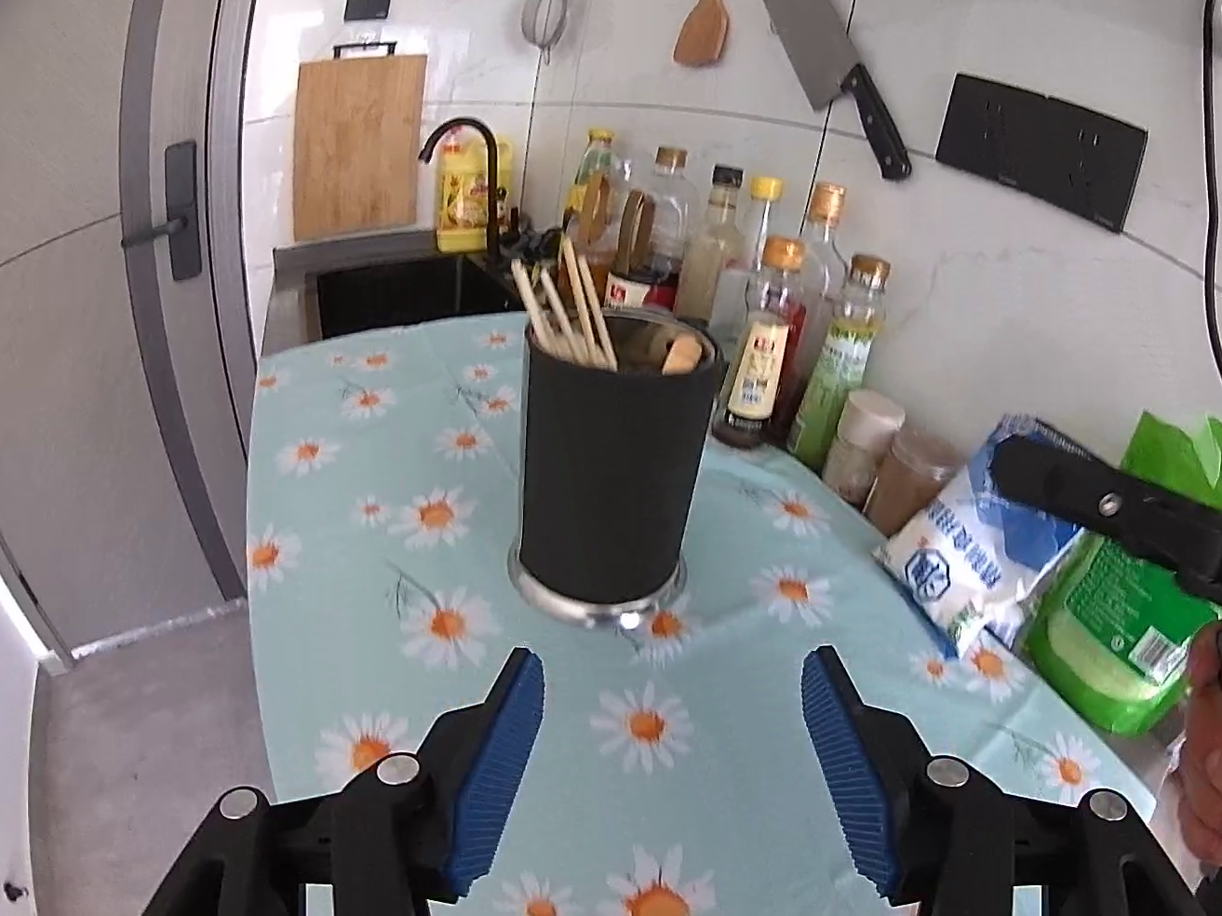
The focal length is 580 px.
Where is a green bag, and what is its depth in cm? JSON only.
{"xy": [1110, 635], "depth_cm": 32.2}
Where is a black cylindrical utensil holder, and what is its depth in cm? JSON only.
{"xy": [614, 446], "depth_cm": 28.0}
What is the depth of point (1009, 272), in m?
0.375
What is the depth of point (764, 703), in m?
0.323
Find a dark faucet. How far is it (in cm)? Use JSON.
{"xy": [459, 123], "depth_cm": 75.1}
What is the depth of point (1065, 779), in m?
0.294
